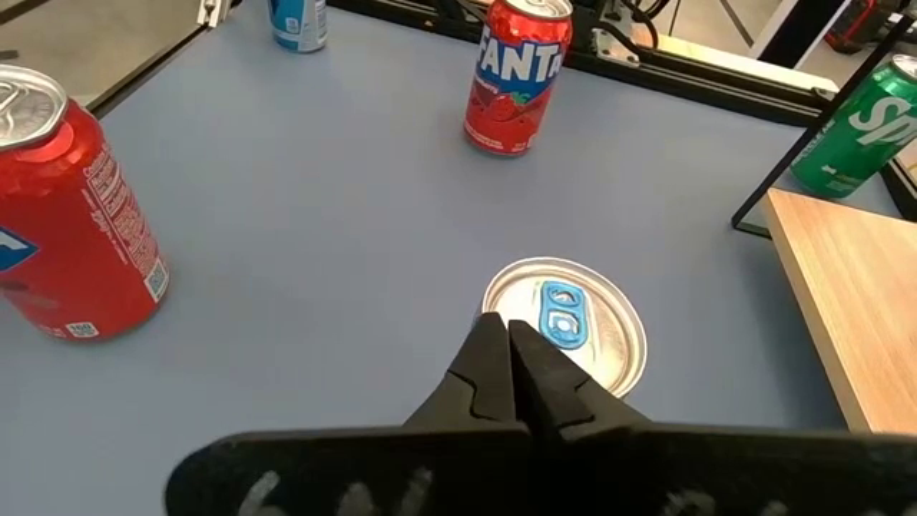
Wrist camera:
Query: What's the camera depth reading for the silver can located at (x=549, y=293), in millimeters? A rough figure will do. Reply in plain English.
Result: From the viewpoint of this photo, the silver can located at (x=549, y=293) is 148mm away.
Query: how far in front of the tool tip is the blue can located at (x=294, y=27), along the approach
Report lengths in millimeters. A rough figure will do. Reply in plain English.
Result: The approach depth from the fingertips to the blue can located at (x=294, y=27) is about 396mm.
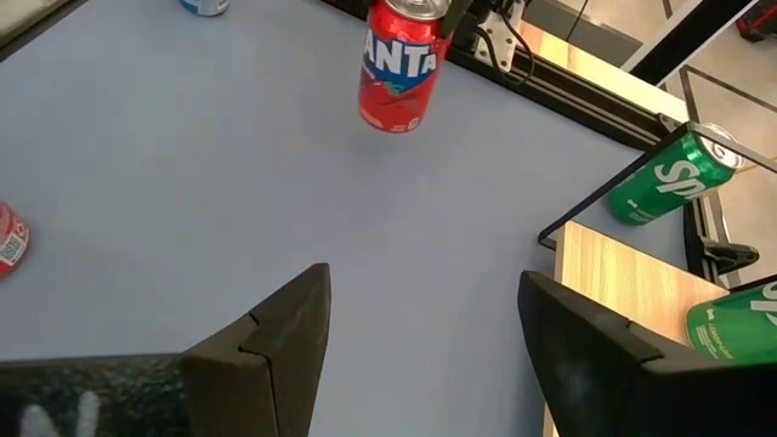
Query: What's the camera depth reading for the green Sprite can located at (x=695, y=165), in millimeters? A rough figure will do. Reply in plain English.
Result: From the viewpoint of this photo, the green Sprite can located at (x=695, y=165) is 379mm away.
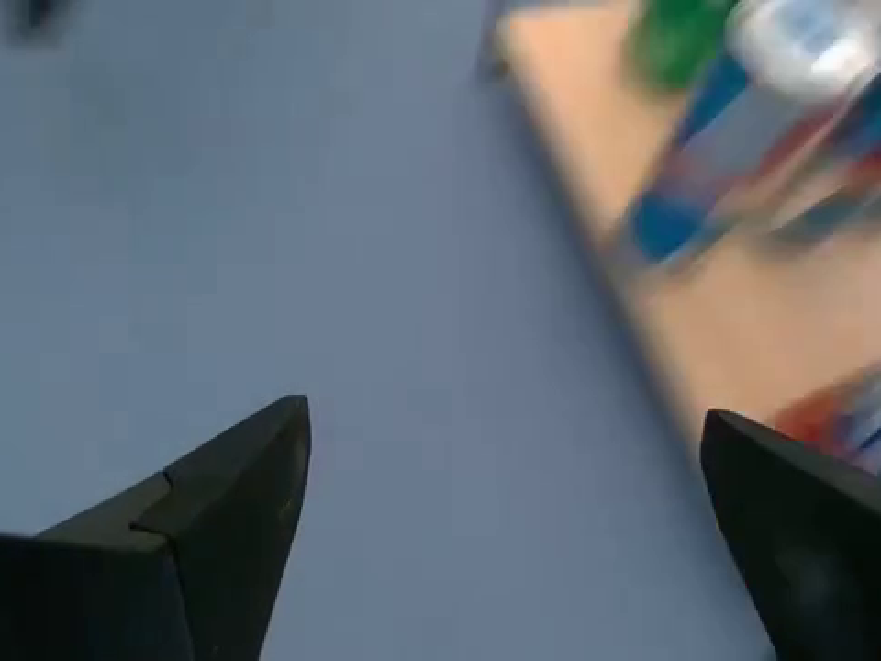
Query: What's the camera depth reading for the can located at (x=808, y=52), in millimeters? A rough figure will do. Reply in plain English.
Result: From the viewpoint of this photo, the can located at (x=808, y=52) is 204mm away.
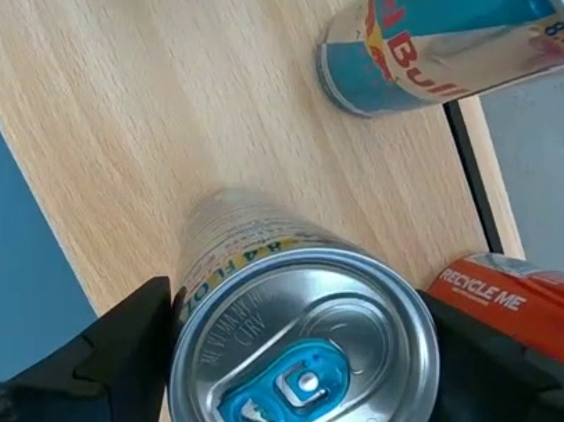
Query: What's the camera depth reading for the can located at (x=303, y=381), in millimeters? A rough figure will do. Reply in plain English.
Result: From the viewpoint of this photo, the can located at (x=303, y=381) is 80mm away.
